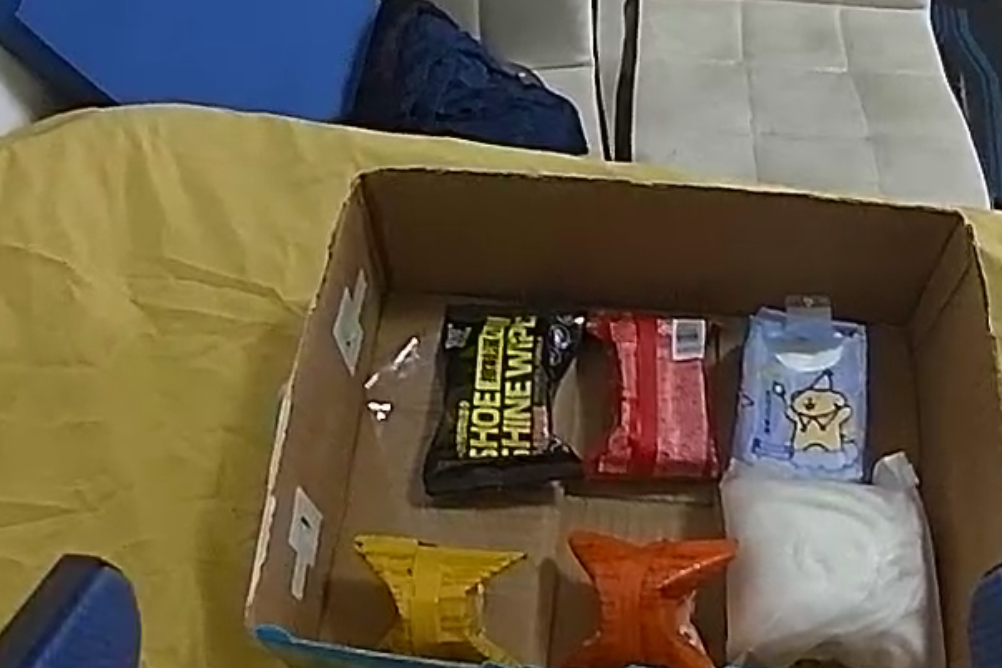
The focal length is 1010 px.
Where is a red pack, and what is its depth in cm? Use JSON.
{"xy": [652, 396], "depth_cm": 55.3}
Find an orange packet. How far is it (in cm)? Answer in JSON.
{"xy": [647, 599], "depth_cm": 46.0}
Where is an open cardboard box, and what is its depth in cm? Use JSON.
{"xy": [989, 396], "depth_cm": 47.0}
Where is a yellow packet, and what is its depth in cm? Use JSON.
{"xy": [436, 594], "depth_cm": 46.3}
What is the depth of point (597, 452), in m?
0.550
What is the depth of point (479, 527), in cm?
54.2
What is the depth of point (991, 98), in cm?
161.5
